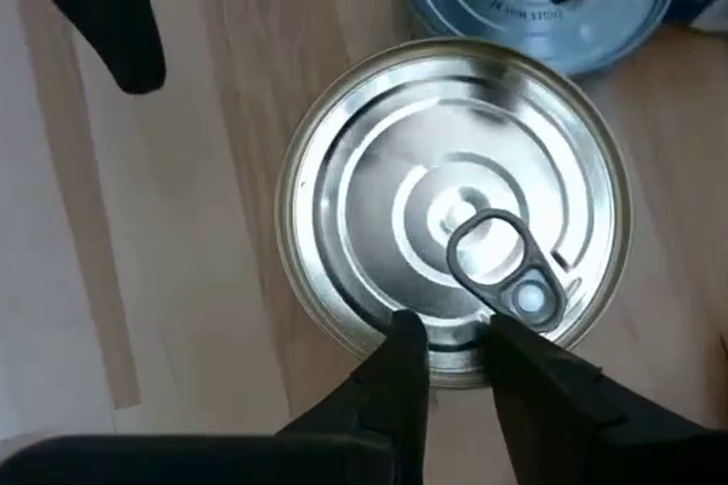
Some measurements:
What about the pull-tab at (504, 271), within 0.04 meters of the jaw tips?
Yep
